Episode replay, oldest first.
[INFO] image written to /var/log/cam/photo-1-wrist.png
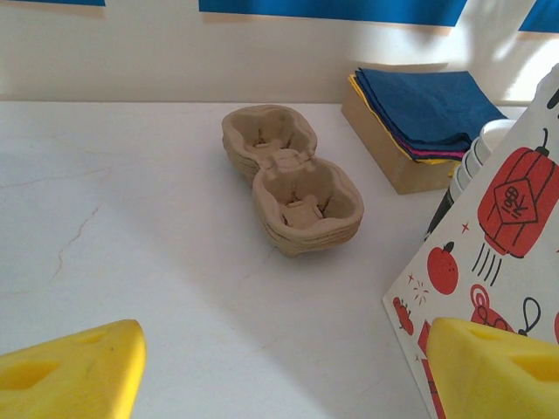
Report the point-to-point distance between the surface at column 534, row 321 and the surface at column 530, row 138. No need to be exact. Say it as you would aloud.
Four inches

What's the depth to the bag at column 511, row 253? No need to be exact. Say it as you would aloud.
Eight inches

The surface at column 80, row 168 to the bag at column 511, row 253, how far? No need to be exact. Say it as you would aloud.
Eighteen inches

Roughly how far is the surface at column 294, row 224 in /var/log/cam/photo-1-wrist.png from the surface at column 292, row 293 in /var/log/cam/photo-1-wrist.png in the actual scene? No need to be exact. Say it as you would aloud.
Three inches

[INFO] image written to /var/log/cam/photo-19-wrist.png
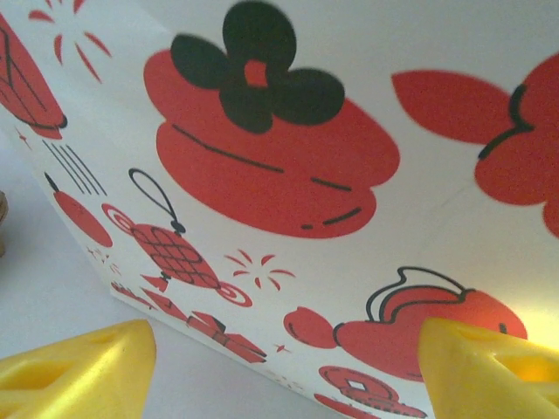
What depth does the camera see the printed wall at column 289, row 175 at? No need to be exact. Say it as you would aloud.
Three inches

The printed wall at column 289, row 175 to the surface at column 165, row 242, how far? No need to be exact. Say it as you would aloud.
Three inches

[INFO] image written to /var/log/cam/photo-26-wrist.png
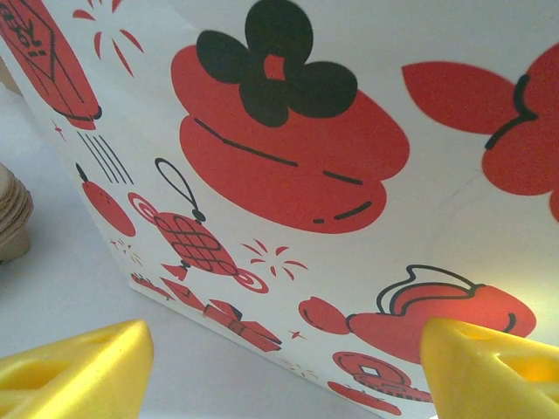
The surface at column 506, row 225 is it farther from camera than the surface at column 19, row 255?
No

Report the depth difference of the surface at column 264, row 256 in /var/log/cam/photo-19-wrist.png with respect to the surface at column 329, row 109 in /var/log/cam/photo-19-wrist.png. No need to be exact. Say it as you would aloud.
Two inches

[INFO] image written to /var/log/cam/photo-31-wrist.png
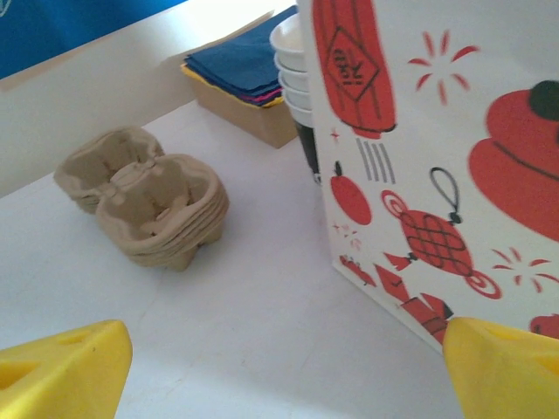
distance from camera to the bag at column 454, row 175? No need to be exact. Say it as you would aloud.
Five inches

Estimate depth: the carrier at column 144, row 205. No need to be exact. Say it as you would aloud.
Thirteen inches

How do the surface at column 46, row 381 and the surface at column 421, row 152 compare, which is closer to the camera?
The surface at column 46, row 381

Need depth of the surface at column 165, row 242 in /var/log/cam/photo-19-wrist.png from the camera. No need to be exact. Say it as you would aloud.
Five inches

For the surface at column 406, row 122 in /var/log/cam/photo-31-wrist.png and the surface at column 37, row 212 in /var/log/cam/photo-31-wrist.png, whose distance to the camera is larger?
The surface at column 37, row 212 in /var/log/cam/photo-31-wrist.png

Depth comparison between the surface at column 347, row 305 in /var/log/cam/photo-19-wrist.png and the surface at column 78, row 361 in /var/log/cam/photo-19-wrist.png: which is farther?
The surface at column 347, row 305 in /var/log/cam/photo-19-wrist.png

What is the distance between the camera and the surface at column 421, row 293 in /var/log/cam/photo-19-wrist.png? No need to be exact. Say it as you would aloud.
Four inches

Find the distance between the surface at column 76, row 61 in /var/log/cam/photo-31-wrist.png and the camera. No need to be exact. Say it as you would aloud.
Nineteen inches

